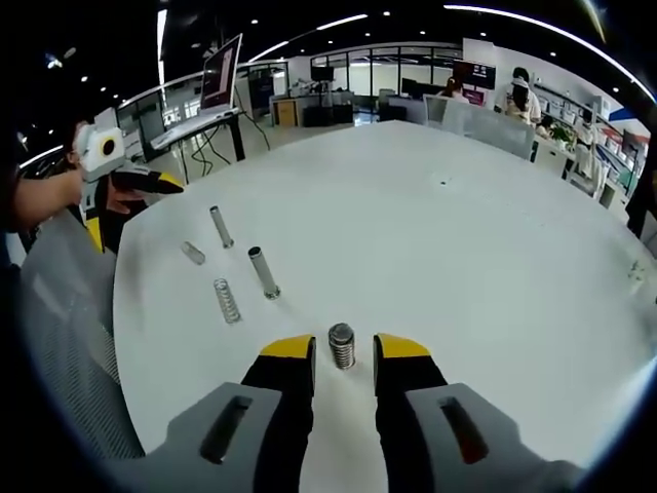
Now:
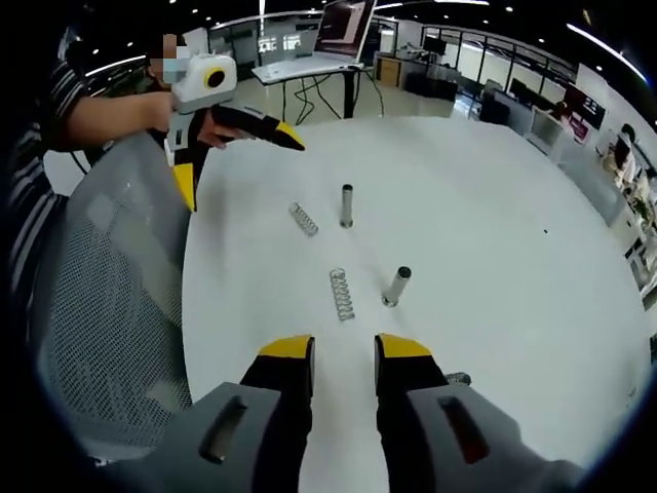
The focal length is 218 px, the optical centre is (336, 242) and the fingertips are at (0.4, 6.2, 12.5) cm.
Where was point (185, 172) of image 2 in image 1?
[94, 224]
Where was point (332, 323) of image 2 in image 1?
[224, 328]
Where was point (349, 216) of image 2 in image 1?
[227, 235]
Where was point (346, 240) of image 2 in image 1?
[228, 258]
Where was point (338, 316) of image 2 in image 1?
[226, 320]
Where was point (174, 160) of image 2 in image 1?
[86, 219]
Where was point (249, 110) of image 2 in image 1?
[138, 170]
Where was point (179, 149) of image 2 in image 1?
[89, 209]
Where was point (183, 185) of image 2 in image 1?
[94, 235]
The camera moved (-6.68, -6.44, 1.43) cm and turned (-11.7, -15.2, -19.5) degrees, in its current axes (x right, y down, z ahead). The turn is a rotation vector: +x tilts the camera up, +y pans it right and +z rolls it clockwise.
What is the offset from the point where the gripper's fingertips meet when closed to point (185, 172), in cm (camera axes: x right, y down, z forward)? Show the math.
Same point in image 1: (94, 224)
Lens distortion: too large to triangulate
Estimated depth ≈ 15.2 cm
Right of the camera ≈ -13.5 cm
Down from the camera ≈ -6.3 cm
From the fingertips = (right, down, depth) - fingertips = (-13.5, -6.3, 15.2) - (0.4, 6.2, 12.5) = (-13.9, -12.5, 2.7) cm
Between the fingers? no
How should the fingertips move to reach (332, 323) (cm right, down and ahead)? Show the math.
Same point in image 1: (224, 328)
Lens distortion: large, but it has little effect on this depth
Without the rotation = (224, 328) rotated by (11.7, 15.2, 19.5) degrees = (280, 248)
Disparity in y = 248 - 323 = -75 px
Pixels from centre = 248 - 242 = 6 px
Depth = (focal length * move down - pixels from centre * move ahead) / disparity = (218 * (-6.44) - 6 * 1.43) / (-75) = (-1403.92 - 8.58) / (-75) = -1412.5 / (-75) = 18.8 cm
Right of the camera ≈ -0.4 cm
Down from the camera ≈ 7.3 cm
From the fingertips = (right, down, depth) - fingertips = (-0.4, 7.3, 18.8) - (0.4, 6.2, 12.5) = (-0.8, 1.1, 6.3) cm
Between the fingers? no
